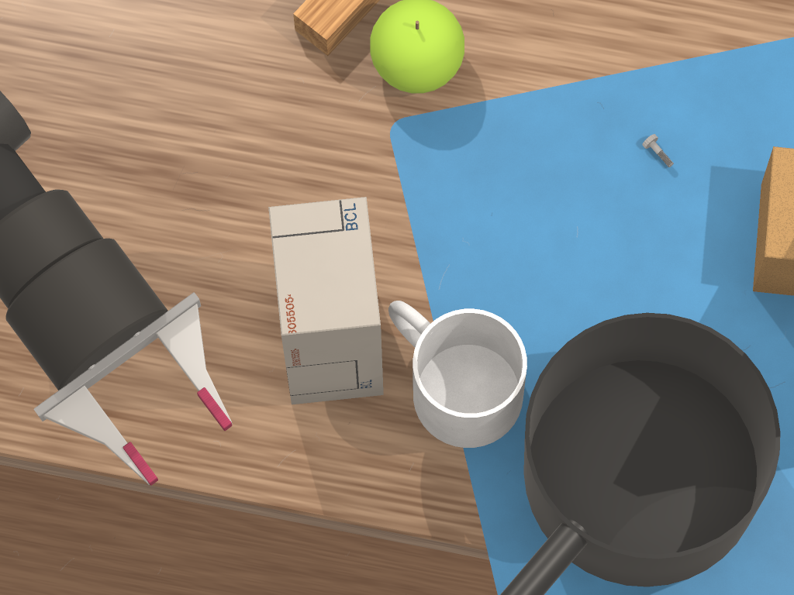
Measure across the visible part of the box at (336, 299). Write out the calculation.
True size ≈ 6.4 cm
Edge pixels: (278, 305), (376, 295)
Apparent size = sqrt((376 - 278)^2 + (305 - 295)^2) = 99 px
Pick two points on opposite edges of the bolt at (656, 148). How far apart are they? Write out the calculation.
True size ≈ 2.6 cm
Edge pixels: (647, 138), (672, 164)
Apparent size = sqrt((672 - 647)^2 + (164 - 138)^2) = 36 px
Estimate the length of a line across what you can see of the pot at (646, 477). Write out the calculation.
True size ≈ 18.6 cm
Edge pixels: (631, 585), (669, 315)
Apparent size = sqrt((669 - 631)^2 + (585 - 315)^2) = 273 px
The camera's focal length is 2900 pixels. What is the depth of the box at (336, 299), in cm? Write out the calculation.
Distance = focal length * true size / apparent size = 2900 * 6.4 / 99 = 187.5 cm
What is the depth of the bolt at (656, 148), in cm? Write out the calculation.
Distance = focal length * true size / apparent size = 2900 * 2.6 / 36 = 209.4 cm
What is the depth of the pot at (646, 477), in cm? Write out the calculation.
Distance = focal length * true size / apparent size = 2900 * 18.6 / 273 = 197.6 cm
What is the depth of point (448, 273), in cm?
206.5
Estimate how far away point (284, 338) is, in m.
1.889
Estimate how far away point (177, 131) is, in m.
2.101
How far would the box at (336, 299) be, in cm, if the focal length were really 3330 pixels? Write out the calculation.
Distance = focal length * true size / apparent size = 3330 * 6.4 / 99 = 215.3 cm
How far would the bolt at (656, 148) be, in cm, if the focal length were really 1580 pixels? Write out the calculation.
Distance = focal length * true size / apparent size = 1580 * 2.6 / 36 = 114.1 cm
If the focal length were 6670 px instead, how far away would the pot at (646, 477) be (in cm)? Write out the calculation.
Distance = focal length * true size / apparent size = 6670 * 18.6 / 273 = 454.4 cm
